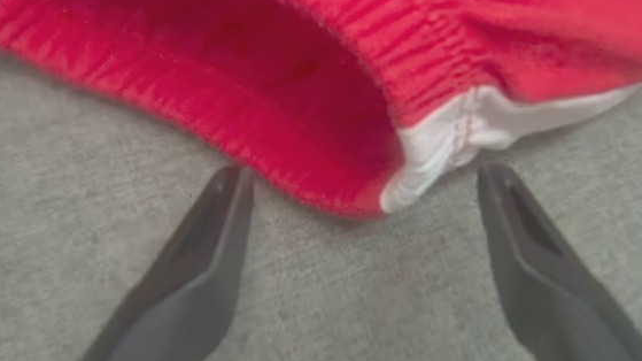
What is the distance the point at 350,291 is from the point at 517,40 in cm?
5.7

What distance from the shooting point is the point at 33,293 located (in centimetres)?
10.3

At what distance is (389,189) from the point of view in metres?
0.100

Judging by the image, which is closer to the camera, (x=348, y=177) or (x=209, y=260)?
(x=209, y=260)

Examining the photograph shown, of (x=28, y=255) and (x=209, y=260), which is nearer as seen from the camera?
(x=209, y=260)

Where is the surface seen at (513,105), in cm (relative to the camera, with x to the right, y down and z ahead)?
(3.6, -1.4, 10.1)

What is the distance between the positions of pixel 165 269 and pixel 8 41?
6.4 centimetres

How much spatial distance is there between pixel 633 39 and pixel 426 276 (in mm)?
64

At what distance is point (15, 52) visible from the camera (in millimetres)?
114

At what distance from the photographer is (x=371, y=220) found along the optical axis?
0.117m

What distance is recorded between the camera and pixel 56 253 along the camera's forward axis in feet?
0.347

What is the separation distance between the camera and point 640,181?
13.2 cm

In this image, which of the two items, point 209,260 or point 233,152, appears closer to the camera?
point 209,260

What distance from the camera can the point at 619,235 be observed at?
0.412ft

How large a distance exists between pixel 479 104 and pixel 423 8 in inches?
0.80

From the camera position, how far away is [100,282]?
0.105 metres

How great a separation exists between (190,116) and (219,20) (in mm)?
20

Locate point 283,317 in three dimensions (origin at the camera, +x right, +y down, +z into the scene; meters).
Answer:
(-0.007, 0.025, 0.107)

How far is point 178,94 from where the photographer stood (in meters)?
0.117

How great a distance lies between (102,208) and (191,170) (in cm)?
1.8

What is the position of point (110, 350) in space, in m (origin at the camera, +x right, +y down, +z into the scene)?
(-0.025, 0.020, 0.071)
